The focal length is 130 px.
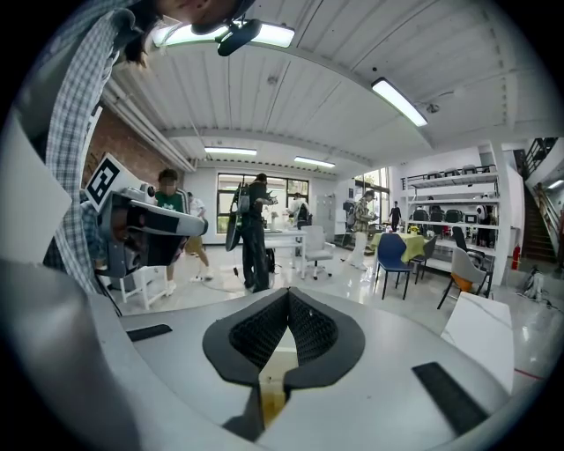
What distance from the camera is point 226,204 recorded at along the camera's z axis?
4.539 meters

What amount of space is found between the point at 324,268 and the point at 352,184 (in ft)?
14.108

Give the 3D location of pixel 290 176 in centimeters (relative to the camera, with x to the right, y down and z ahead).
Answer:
(10.0, -183.9, 481.9)

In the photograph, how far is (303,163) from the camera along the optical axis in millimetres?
4329

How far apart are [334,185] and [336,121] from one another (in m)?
3.198

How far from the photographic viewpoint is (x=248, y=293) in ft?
5.302

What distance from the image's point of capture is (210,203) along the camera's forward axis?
4.185 metres

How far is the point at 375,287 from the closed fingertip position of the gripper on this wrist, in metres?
2.229

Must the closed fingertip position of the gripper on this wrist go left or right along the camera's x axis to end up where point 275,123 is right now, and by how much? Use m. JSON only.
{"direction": "left", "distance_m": 0.240}

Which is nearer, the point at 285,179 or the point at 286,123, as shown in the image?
the point at 286,123

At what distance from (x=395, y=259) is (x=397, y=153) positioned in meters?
3.049

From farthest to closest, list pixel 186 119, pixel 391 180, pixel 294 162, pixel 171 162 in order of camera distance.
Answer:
pixel 391 180
pixel 294 162
pixel 171 162
pixel 186 119

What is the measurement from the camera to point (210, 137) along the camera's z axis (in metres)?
2.340

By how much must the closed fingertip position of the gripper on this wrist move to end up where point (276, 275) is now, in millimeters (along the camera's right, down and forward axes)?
(-191, 808, 2127)

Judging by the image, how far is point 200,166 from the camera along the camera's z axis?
384.2cm

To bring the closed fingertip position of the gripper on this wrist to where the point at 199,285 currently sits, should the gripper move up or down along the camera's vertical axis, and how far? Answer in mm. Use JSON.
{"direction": "down", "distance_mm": 825}

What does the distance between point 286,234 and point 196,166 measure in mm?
4040

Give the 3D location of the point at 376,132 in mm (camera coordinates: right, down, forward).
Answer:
(1847, -1939, 2133)

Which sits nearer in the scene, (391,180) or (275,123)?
(275,123)

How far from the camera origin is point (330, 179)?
16.304 ft

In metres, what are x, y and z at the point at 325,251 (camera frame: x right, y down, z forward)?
(0.684, 0.466, 2.342)

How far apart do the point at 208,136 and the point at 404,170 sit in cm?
718.4

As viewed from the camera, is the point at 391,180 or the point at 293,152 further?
the point at 391,180

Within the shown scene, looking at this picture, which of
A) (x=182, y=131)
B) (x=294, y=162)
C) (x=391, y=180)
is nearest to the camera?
(x=182, y=131)

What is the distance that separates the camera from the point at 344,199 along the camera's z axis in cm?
519.5

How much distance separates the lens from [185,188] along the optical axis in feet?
12.445

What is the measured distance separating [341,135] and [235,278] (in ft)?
11.609
